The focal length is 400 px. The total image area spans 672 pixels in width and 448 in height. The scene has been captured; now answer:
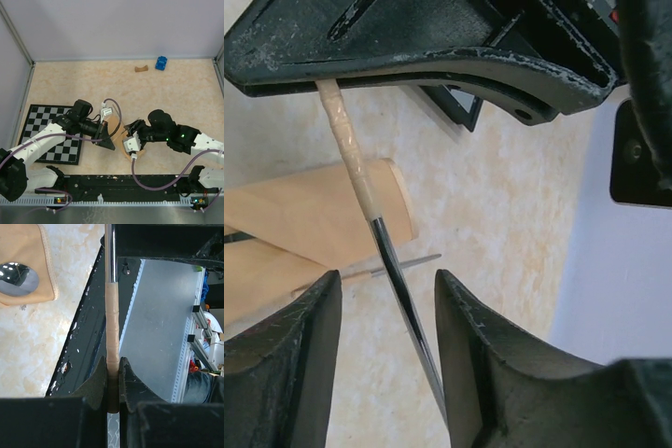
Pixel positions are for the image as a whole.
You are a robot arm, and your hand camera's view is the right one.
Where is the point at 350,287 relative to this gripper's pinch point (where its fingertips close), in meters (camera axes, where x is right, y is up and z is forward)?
(-0.065, -0.035, 0.207)

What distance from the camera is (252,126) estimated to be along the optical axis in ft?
0.906

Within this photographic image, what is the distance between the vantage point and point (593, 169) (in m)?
0.768

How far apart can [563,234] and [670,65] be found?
651mm

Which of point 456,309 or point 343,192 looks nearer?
point 456,309

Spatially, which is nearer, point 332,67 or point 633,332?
point 332,67

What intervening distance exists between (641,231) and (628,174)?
57.6 centimetres

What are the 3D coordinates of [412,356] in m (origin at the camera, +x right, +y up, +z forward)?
(-0.038, -0.140, 0.423)

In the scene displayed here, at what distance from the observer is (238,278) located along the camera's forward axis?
26.1 cm

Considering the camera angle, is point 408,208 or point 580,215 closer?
point 408,208

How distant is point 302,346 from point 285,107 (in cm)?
26.1

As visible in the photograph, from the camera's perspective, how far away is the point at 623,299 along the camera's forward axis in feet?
2.203

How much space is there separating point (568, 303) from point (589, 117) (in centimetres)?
34.0

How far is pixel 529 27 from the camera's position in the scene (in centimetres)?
13.0

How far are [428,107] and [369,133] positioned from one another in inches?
3.45

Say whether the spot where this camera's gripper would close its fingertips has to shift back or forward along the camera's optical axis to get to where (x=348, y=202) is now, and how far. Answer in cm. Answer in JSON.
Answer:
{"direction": "forward", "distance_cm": 16.9}

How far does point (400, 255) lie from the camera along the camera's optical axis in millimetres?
402

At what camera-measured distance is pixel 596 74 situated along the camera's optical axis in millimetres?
131

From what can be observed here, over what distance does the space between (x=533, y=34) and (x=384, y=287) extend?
0.295 meters

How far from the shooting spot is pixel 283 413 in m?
0.062

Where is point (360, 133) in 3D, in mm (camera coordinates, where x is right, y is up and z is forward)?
(-79, 80, 355)

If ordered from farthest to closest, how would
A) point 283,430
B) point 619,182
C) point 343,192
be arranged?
point 343,192 > point 619,182 > point 283,430

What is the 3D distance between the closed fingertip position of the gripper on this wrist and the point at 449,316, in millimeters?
43

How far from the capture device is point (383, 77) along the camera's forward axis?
139mm

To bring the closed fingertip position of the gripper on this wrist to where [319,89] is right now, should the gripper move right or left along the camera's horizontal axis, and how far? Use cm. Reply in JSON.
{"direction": "left", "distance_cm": 2.0}

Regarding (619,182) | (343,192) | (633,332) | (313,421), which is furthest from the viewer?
(633,332)

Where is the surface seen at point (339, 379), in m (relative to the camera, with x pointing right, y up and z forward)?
(-0.097, -0.139, 0.349)
